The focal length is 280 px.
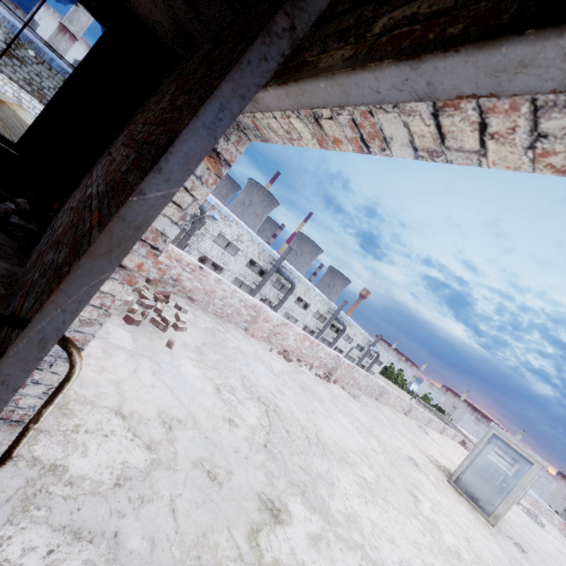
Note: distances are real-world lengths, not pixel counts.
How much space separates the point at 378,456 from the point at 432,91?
7.11 metres

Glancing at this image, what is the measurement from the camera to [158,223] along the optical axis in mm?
1606

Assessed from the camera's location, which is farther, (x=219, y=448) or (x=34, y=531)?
(x=219, y=448)

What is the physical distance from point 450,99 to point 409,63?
0.36 ft

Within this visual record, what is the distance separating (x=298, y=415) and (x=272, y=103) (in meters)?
4.92

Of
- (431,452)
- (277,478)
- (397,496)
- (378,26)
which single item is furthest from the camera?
(431,452)

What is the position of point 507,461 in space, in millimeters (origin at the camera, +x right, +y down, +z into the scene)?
(6517, 5180, 8227)

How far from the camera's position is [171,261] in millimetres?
5598

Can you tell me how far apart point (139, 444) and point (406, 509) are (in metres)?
4.76

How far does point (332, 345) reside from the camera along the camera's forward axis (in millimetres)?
41719

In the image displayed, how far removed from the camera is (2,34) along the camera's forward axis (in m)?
15.4

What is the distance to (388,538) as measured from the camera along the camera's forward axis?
11.6 feet

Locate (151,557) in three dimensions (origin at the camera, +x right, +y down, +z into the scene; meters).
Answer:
(-0.74, 1.55, 1.60)

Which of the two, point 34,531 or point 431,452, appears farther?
point 431,452

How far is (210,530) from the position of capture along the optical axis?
1985 millimetres

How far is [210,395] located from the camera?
3502 millimetres

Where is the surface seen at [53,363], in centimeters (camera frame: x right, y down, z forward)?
(-133, 46, 164)

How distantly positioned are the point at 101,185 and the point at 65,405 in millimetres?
1829

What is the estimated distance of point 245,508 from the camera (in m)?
2.36

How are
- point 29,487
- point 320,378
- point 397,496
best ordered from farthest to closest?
point 320,378
point 397,496
point 29,487

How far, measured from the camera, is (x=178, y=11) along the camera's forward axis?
9.96 ft

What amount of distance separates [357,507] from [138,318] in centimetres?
375

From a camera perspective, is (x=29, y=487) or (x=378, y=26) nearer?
(x=378, y=26)
